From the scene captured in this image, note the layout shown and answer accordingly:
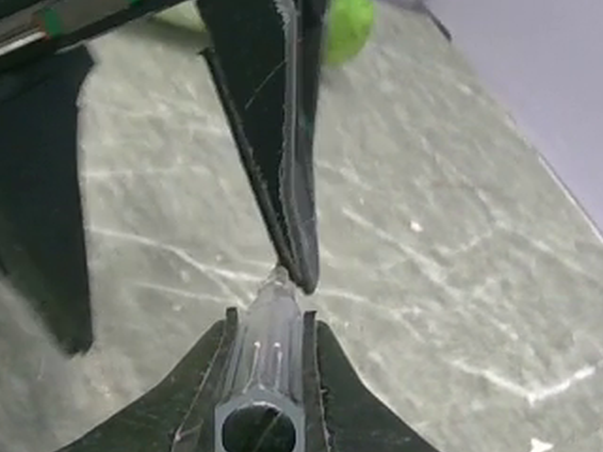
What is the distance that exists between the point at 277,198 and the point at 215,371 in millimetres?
76

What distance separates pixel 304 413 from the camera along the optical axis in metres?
0.102

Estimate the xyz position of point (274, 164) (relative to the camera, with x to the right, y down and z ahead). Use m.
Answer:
(-0.007, -0.015, 0.181)

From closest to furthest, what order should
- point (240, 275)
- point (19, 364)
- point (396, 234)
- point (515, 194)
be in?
1. point (19, 364)
2. point (240, 275)
3. point (396, 234)
4. point (515, 194)

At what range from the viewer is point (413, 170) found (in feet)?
1.994

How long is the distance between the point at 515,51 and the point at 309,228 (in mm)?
712

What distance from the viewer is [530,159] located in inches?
30.07

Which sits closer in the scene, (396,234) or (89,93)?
(89,93)

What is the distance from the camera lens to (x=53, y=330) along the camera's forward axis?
21.5 centimetres

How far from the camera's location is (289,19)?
0.553 ft

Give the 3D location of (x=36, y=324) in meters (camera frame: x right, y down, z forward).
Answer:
(-0.116, 0.043, 0.323)

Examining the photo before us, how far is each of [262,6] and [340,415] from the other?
104mm

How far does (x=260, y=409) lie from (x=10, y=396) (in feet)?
0.732

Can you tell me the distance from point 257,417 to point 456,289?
43.4 cm

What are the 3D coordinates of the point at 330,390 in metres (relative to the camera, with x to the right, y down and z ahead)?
(0.004, 0.023, 0.104)

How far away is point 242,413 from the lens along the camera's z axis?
10.5 centimetres

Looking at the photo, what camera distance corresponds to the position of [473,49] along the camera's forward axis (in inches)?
34.71

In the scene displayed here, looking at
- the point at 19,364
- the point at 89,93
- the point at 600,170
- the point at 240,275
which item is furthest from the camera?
the point at 600,170

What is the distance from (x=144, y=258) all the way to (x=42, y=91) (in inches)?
6.24

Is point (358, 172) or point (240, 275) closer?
point (240, 275)

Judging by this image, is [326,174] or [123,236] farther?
[326,174]

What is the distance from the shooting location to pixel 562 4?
794mm

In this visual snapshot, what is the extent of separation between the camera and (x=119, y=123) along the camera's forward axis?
0.446m
